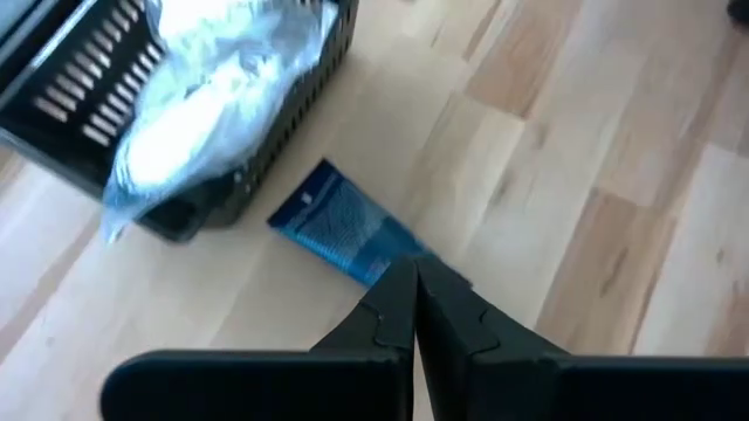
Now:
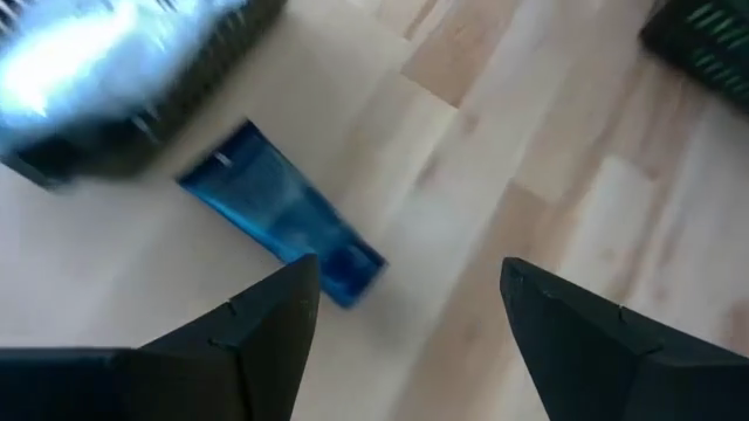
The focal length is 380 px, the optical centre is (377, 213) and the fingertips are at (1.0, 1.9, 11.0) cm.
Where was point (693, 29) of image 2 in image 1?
out of view
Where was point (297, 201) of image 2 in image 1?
[377, 231]
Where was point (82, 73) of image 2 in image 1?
[195, 143]
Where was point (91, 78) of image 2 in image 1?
[201, 147]
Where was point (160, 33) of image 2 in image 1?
[251, 99]
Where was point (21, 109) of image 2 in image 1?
[149, 179]
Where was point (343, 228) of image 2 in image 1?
[426, 254]
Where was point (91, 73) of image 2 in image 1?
[201, 142]
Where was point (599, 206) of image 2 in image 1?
[702, 203]
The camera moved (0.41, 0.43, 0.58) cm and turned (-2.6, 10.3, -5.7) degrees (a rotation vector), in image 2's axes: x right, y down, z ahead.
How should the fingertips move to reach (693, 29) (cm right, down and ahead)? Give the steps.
In image 1: out of view, so can't triangulate
Estimated depth ≈ 21.6 cm
Right of the camera ≈ 18.2 cm
Down from the camera ≈ -10.6 cm
Offset = (right, down, depth) − fingertips = (18.2, -10.6, 21.6) − (1.0, 1.9, 11.0) = (17.2, -12.5, 10.6) cm
Would the fingertips close on that exact spot? no
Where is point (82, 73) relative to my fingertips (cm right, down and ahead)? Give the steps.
In image 1: (195, 143)
Lens distortion: small, but there's too little parallax to triangulate reliably
Estimated depth ≈ 11.1 cm
Right of the camera = (x − centre x) × depth ÷ focal length = (82 − 377) × 11.1 ÷ 380 = -8.6 cm
Down from the camera = (y − centre y) × depth ÷ focal length = (73 − 213) × 11.1 ÷ 380 = -4.1 cm
Offset = (right, down, depth) − fingertips = (-8.6, -4.1, 11.1) − (1.0, 1.9, 11.0) = (-9.6, -6.0, 0.1) cm
Would the fingertips close on that exact spot? no
